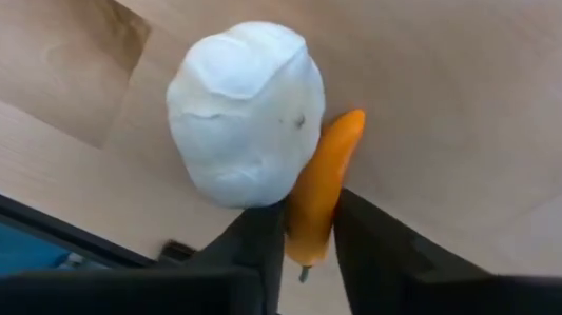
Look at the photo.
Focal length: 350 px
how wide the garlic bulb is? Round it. 0.03 m.
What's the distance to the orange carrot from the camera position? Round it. 0.09 m.
